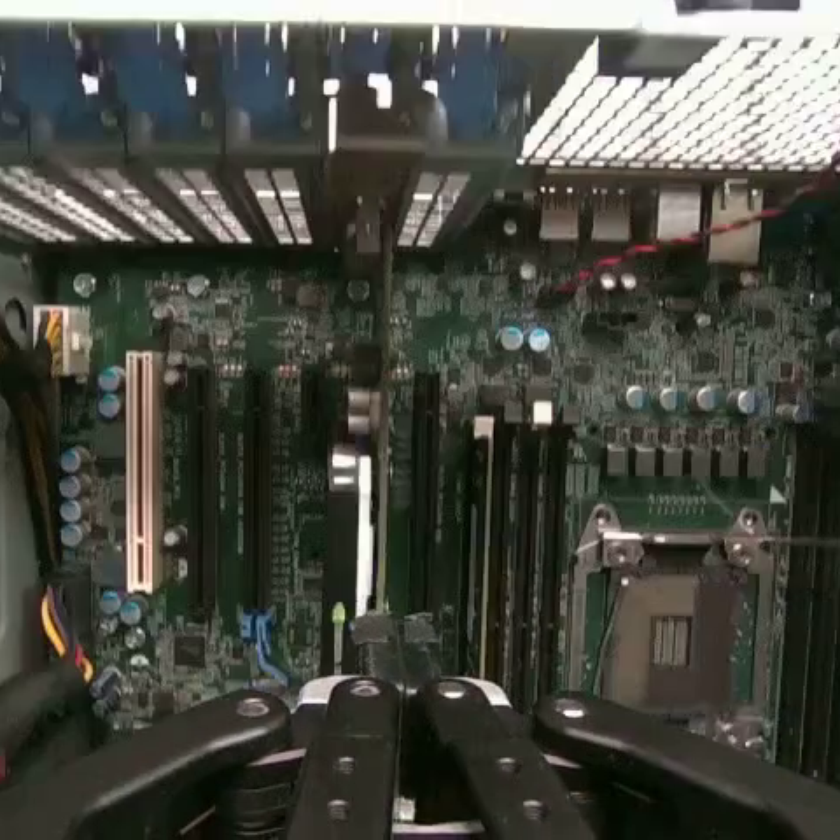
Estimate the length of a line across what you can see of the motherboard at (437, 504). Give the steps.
Actual size ~ 27.2 cm
Edges: (61, 512), (796, 497)
Size in pixels = sqrt((796 - 61)**2 + (512 - 497)**2) = 735 px
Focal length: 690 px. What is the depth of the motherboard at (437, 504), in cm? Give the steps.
Distance from the camera = focal length * actual size / size in pixels = 690 * 27.2 / 735 = 25.5 cm
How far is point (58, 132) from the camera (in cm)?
14.2
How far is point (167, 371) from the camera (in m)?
0.244
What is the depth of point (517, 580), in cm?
25.5
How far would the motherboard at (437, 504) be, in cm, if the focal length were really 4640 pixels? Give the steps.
Distance from the camera = focal length * actual size / size in pixels = 4640 * 27.2 / 735 = 171.7 cm
